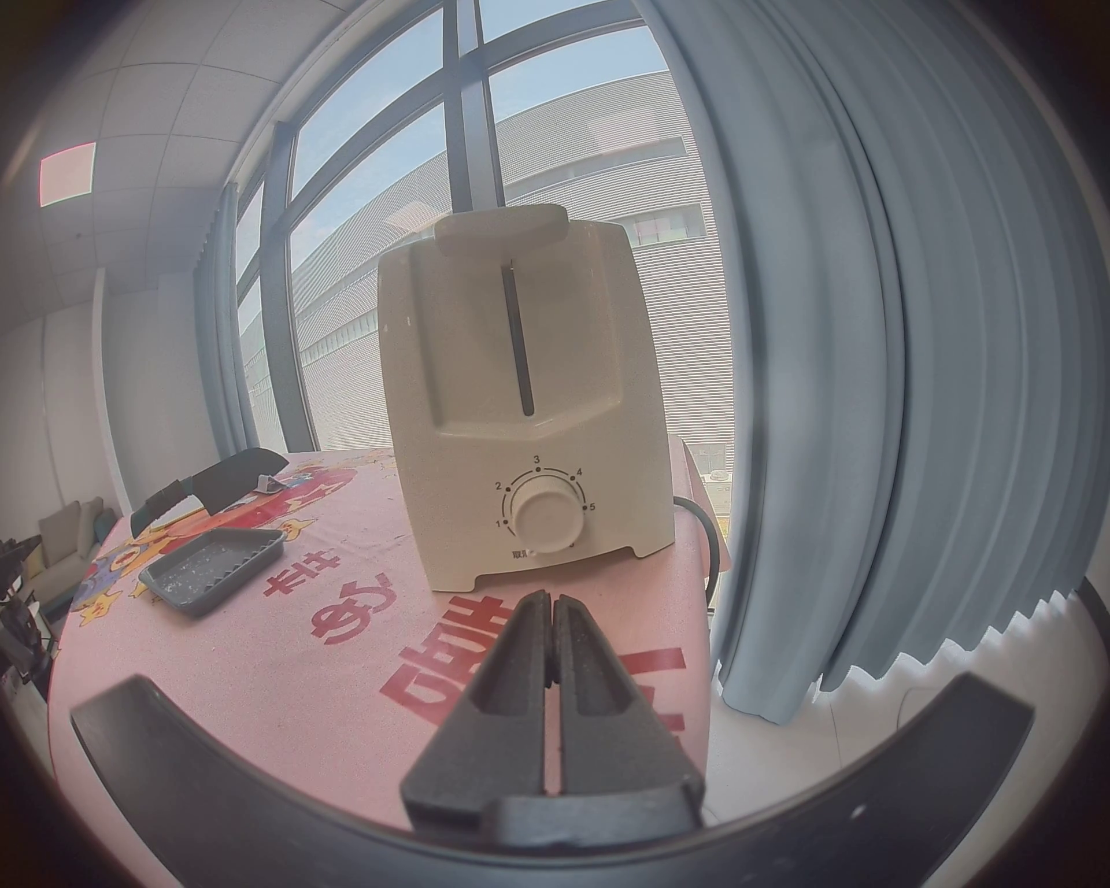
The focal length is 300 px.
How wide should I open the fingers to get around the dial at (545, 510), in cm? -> 2.9
